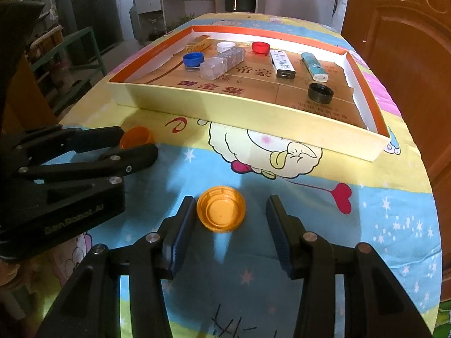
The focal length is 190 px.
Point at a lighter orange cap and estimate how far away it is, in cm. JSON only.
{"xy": [221, 209], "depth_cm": 12.0}
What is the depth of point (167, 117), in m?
0.182
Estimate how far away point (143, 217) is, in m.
0.119
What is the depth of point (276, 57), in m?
0.246
